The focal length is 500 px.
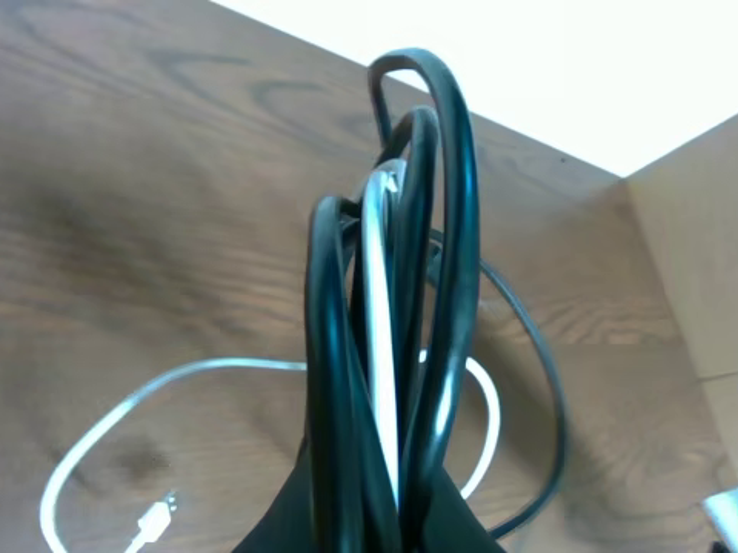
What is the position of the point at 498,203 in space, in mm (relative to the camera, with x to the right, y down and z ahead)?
(177, -100, 681)

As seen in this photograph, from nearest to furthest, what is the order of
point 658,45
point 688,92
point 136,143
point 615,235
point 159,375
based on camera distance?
point 159,375 → point 136,143 → point 658,45 → point 688,92 → point 615,235

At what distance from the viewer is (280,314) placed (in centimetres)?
41.4

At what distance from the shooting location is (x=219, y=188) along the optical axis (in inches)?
16.65

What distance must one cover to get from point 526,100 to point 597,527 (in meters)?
0.56

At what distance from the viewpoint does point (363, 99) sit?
0.59m

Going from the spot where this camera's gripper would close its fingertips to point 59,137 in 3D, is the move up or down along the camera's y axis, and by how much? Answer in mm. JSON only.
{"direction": "up", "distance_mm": 134}

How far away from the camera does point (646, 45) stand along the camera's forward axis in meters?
0.66

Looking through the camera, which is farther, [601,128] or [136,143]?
[601,128]

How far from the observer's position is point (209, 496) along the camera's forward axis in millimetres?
329

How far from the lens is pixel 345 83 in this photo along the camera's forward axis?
578mm

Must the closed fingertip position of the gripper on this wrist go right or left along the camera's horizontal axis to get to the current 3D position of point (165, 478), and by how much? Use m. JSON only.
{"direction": "left", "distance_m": 0.129}

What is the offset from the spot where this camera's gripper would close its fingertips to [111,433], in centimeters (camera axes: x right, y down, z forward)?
(-16.0, 6.4, 21.4)

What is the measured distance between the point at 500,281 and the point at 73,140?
1.495 feet

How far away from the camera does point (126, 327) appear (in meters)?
0.34

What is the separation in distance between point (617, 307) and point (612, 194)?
0.27 metres

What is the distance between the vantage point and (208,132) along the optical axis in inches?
17.25

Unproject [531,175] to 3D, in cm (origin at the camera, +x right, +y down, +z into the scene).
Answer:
(24.9, -15.5, 76.5)

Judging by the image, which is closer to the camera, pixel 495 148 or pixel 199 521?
pixel 199 521

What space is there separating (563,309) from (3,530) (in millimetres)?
627

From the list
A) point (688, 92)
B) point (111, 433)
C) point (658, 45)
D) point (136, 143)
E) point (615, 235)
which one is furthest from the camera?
point (615, 235)

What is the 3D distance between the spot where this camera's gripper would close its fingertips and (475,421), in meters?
0.43

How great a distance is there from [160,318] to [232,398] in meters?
0.08

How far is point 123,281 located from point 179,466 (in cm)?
13.1

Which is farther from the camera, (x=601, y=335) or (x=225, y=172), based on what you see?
(x=601, y=335)

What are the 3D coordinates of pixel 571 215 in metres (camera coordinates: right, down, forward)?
(0.324, -0.098, 0.799)

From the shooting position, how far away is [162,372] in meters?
0.34
